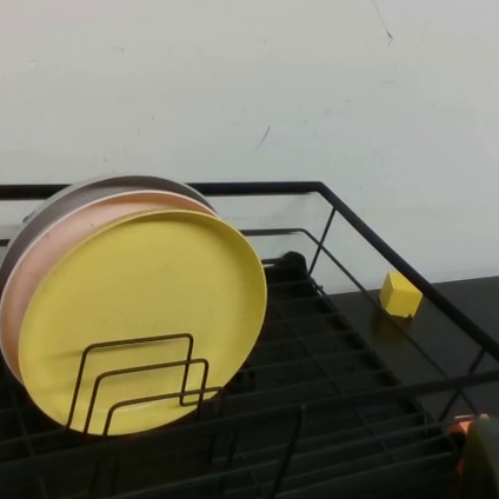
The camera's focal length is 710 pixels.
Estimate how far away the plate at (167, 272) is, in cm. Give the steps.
Actual span ≈ 20.4 cm
Edges: (38, 407), (244, 238)
Span in pixels = √((244 - 38)² + (407 - 238)²) = 266 px
Depth = focal length · actual span / span in pixels = 710 · 20.4 / 266 = 54.5 cm
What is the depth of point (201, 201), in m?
0.569
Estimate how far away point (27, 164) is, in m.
0.628
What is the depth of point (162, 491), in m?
0.542
